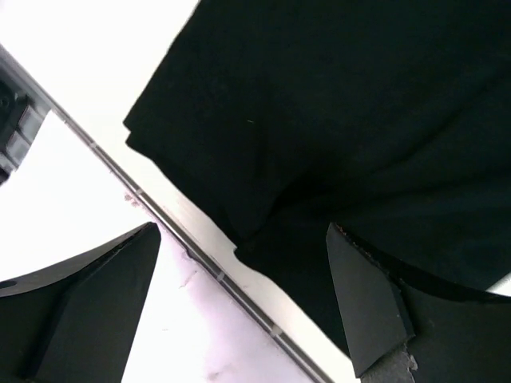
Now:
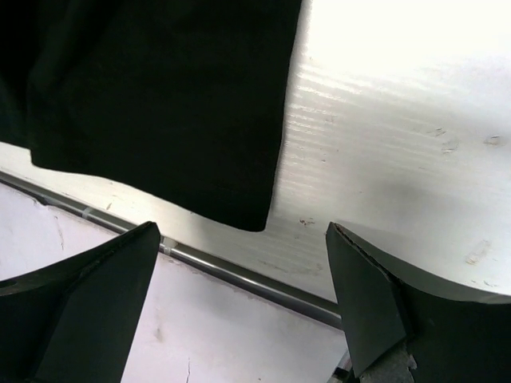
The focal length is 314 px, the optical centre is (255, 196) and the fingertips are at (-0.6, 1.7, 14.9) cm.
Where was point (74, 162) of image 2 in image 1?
[261, 265]
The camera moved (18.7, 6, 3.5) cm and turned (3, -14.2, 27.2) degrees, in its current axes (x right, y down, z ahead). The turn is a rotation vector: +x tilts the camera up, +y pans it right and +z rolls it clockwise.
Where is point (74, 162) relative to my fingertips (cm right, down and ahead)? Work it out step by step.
Match in image 1: (261, 265)
Lens distortion: small
Corrected for the turn = (261, 265) rotated by (-3, 14.2, -27.2) degrees = (376, 256)
Disparity in x = 376 - 74 = 302 px
Pixels from centre = 376 - 255 = 121 px
Depth = (focal length × move right - pixels from centre × move ahead) / disparity = (314 × 18.7 - 121 × 3.5) / 302 = (5871.8 - 423.5) / 302 = 5448.3 / 302 = 18.0 cm
Right of the camera = (x - centre x) × depth / focal length = (74 - 255) × 18.0 / 314 = -10.4 cm
Down from the camera = (y - centre y) × depth / focal length = (162 - 196) × 18.0 / 314 = -1.9 cm
Offset = (right, down, depth) - fingertips = (-10.4, -1.9, 18.0) - (-0.6, 1.7, 14.9) = (-9.8, -3.6, 3.1) cm
Would the fingertips close on that exact spot? no
